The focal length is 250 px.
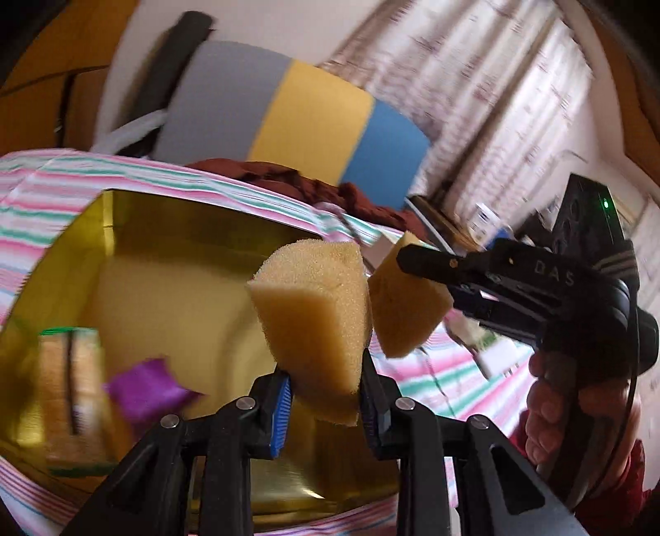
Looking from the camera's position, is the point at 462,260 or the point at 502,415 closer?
the point at 462,260

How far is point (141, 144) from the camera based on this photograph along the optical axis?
683 mm

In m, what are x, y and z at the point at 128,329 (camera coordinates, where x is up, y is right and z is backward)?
(-0.034, -0.161, -0.161)

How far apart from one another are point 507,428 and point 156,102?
1406 mm

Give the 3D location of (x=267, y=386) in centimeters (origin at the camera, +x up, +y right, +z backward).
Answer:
(-3.6, -2.1, -8.8)

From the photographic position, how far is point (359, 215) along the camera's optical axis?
78.5cm

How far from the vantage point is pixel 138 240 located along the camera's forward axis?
0.739 feet

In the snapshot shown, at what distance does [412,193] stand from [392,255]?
1.365m

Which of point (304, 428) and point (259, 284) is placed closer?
point (259, 284)

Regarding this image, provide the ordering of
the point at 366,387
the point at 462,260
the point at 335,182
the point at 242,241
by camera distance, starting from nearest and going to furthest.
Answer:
1. the point at 366,387
2. the point at 462,260
3. the point at 242,241
4. the point at 335,182

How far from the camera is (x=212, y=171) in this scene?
0.573m

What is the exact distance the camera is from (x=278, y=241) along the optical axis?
29.3 cm

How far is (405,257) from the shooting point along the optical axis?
0.502 ft

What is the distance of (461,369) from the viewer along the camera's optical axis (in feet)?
1.134

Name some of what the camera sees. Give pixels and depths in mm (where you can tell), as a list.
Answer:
- purple packet [149, 391]: 109 mm
- green-edged pack [69, 371]
- open gold box [177, 297]: 209 mm
- yellow sponge [317, 317]: 74 mm

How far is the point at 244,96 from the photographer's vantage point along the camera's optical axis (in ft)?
2.249

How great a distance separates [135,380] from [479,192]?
1.597 metres

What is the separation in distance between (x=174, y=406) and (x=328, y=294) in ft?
0.379
